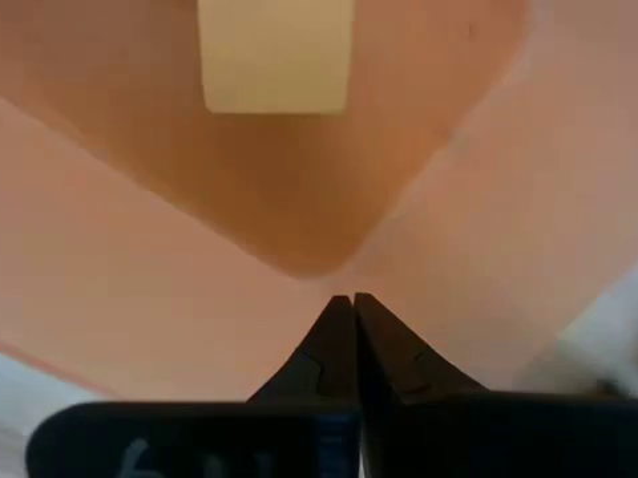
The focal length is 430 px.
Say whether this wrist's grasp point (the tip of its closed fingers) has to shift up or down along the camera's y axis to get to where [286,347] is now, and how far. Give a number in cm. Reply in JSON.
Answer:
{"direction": "down", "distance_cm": 2.1}

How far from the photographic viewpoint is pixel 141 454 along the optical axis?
3.5 cm

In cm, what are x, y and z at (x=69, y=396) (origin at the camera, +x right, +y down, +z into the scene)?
(-9.1, 5.7, 15.1)

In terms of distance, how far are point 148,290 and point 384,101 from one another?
0.315 ft

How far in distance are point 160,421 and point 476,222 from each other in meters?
0.138

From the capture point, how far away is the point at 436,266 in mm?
157

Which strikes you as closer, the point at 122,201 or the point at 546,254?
the point at 122,201

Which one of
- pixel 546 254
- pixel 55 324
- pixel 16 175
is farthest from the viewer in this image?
pixel 546 254

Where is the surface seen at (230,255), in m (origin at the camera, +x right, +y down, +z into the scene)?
(-0.029, 0.005, 0.140)

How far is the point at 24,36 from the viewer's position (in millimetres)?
106

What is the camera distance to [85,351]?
0.475 ft

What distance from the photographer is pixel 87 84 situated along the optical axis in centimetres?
11.3

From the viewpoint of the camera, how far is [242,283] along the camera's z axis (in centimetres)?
14.5

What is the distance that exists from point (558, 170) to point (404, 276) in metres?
0.064

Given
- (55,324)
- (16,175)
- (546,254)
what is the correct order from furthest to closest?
1. (546,254)
2. (55,324)
3. (16,175)

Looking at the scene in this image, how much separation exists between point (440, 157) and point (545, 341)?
0.322 ft

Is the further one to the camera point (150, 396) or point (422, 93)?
point (150, 396)

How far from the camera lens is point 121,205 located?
5.00 inches

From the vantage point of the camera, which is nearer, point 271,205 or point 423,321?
point 271,205

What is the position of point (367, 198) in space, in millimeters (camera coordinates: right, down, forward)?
(16, -13, 141)

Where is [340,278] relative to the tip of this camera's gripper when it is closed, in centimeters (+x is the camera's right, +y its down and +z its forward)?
(0.1, -0.6, 4.1)

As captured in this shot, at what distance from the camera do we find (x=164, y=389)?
0.157 m

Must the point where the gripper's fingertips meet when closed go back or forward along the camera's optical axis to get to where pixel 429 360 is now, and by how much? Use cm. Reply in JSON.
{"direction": "back", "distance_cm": 3.9}

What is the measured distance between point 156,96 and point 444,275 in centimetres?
11.3

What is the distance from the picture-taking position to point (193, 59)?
11.5cm

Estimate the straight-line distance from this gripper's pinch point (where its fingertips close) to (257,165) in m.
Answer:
0.053

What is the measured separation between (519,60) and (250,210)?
94 mm
